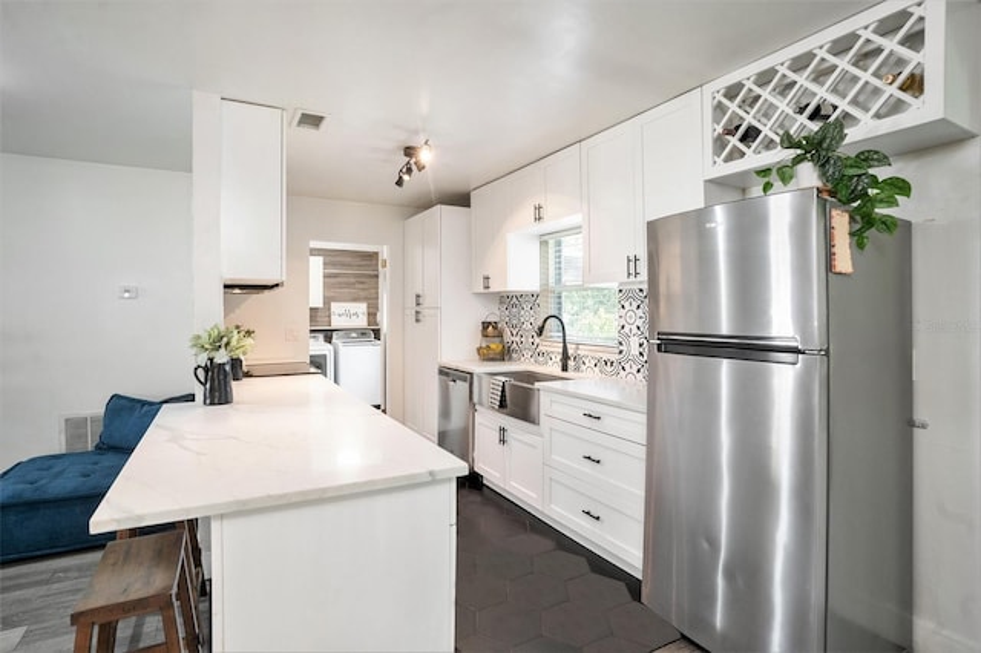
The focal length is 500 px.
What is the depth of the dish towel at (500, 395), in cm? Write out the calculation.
Edge pixels: (499, 377), (498, 409)
Real span ≈ 22.2 cm
Span in the image = sqrt((499 - 498)^2 + (409 - 377)^2) = 32 px
Distance = focal length * real span / span in the image = 500 * 22.2 / 32 = 346.9 cm
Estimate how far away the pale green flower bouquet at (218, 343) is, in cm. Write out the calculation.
Edge pixels: (189, 344), (254, 341)
Real span ≈ 30.6 cm
Span in the image = sqrt((254 - 189)^2 + (344 - 341)^2) = 65 px
Distance = focal length * real span / span in the image = 500 * 30.6 / 65 = 235.4 cm
